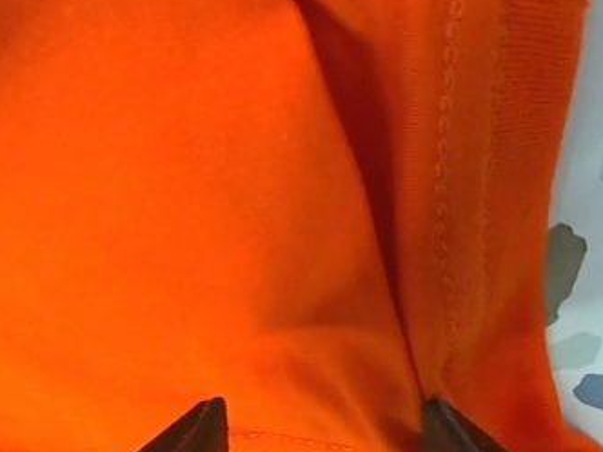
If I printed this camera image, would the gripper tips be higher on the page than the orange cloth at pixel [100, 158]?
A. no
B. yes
A.
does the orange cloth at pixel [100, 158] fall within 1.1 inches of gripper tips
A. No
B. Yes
A.
